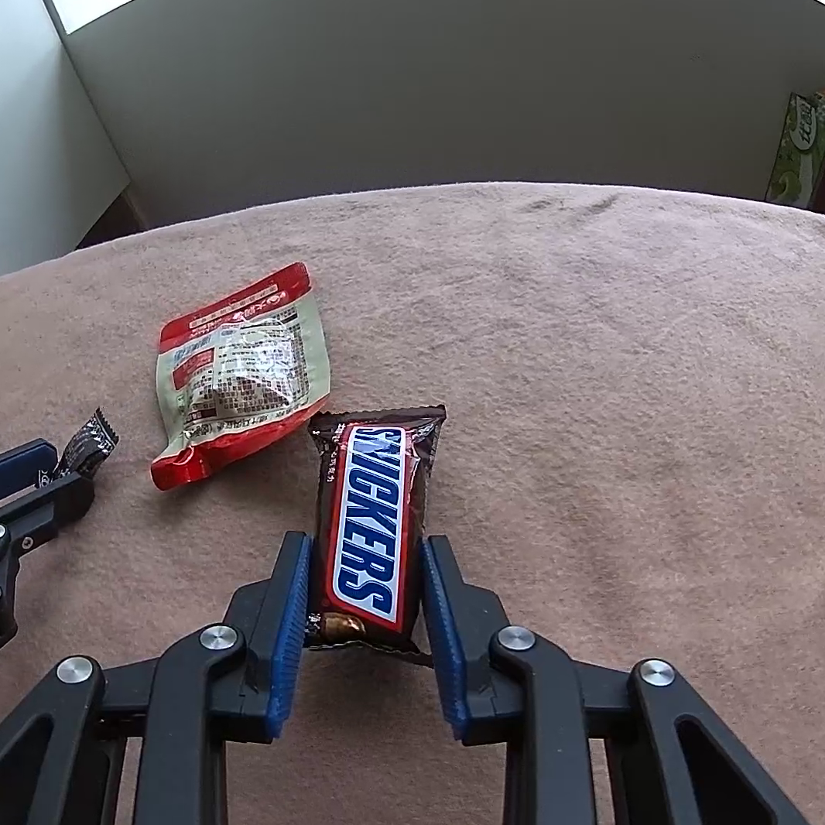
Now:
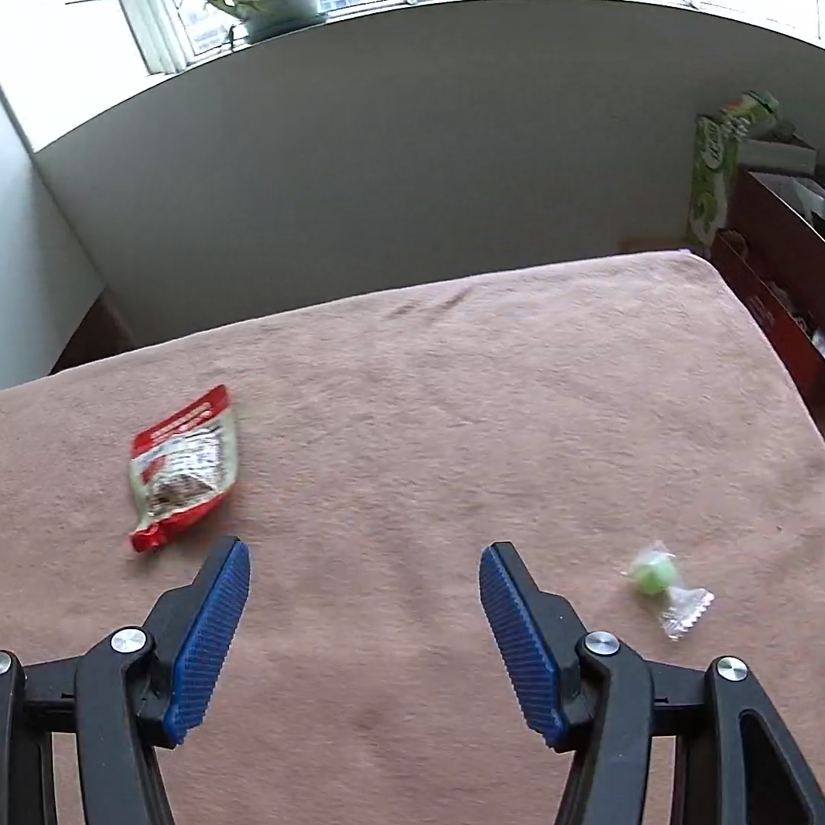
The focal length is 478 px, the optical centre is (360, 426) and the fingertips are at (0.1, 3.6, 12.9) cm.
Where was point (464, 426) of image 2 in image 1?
[644, 354]
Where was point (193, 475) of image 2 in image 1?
[255, 379]
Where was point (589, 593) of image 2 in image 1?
[797, 592]
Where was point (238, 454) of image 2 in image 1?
[327, 355]
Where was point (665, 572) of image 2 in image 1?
out of view
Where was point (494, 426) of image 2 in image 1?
[680, 361]
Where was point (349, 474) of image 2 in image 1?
[498, 398]
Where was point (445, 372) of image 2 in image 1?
[607, 284]
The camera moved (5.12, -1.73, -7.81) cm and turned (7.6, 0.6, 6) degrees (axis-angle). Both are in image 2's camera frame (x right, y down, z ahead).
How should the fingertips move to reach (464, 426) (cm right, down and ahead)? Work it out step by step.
Same point in image 1: (644, 354)
Lens distortion: too large to triangulate
Depth: about 24.0 cm
Right of the camera = (x - centre x) * depth / focal length = (464 - 360) * 24.0 / 478 = 5.2 cm
Down from the camera = (y - centre y) * depth / focal length = (426 - 426) * 24.0 / 478 = 0.0 cm
From the fingertips = (right, down, depth) - fingertips = (5.2, 0.0, 24.0) - (0.1, 3.6, 12.9) = (5.1, -3.6, 11.1) cm
Would closing now pinch that exact spot? no
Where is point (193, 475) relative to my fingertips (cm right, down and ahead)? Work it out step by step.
Same point in image 1: (255, 379)
Lens distortion: too large to triangulate
Depth: about 25.1 cm
Right of the camera: about -9.2 cm
Down from the camera: about 2.7 cm
From the fingertips = (right, down, depth) - fingertips = (-9.2, 2.7, 25.1) - (0.1, 3.6, 12.9) = (-9.3, -0.9, 12.2) cm
Would closing now pinch that exact spot? no
